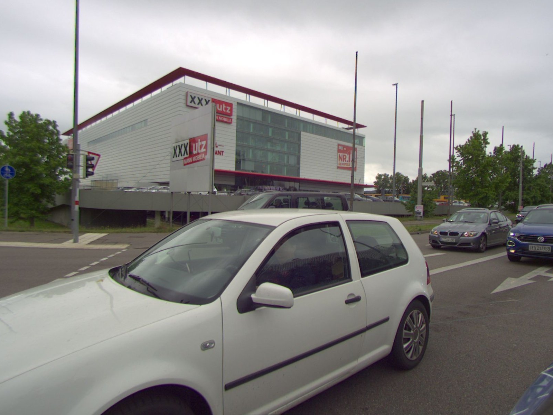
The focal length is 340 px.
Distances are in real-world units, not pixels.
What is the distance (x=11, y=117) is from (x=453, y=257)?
29.0 m

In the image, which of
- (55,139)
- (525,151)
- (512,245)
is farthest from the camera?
(525,151)

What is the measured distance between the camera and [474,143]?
41.1 m

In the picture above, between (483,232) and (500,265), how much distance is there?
3.13 metres

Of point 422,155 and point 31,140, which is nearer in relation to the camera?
point 31,140

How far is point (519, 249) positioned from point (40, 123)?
2973 centimetres

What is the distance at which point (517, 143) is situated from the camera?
5255 centimetres

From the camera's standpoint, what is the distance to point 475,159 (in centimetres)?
4164

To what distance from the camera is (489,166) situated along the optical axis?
4016 centimetres

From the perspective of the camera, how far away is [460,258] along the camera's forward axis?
32.3 feet

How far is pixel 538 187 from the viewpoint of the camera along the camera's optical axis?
50.2 meters

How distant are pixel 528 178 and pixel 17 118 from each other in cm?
6471

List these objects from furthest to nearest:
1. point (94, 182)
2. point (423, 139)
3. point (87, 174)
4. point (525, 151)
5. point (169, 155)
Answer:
point (94, 182) > point (525, 151) > point (423, 139) > point (169, 155) > point (87, 174)

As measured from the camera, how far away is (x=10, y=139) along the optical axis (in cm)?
2481

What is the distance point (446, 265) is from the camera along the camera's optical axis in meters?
8.51

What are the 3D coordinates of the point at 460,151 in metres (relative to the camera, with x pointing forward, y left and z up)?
(42.91, -23.07, 6.75)

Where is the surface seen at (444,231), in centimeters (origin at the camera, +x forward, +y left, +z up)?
(1202, -588, -82)

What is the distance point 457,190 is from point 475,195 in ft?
7.38

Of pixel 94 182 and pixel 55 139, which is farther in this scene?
pixel 94 182

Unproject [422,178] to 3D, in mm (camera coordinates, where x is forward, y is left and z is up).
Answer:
(28615, -12164, 2302)

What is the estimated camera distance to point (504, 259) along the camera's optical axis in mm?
9766

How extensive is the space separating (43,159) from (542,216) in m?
30.6
